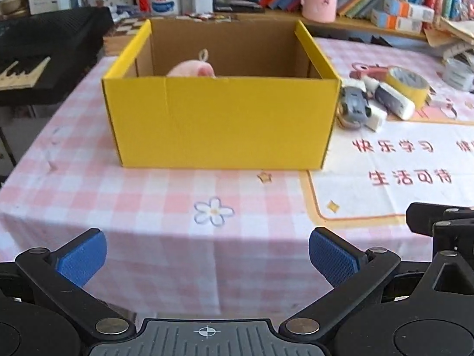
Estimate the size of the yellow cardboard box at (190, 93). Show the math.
True size ≈ 23.4 cm
Edges: (104, 93), (338, 95)
Size in pixels = √((338 − 104)² + (95 − 93)²) = 234 px
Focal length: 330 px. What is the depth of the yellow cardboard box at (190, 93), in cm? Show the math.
Depth = focal length × true size / size in pixels = 330 × 23.4 / 234 = 33.0 cm
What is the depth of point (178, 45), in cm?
49.7
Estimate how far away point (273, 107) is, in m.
0.319
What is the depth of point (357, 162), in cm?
37.8
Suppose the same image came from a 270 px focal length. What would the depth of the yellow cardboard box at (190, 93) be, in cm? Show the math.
Depth = focal length × true size / size in pixels = 270 × 23.4 / 234 = 27.0 cm
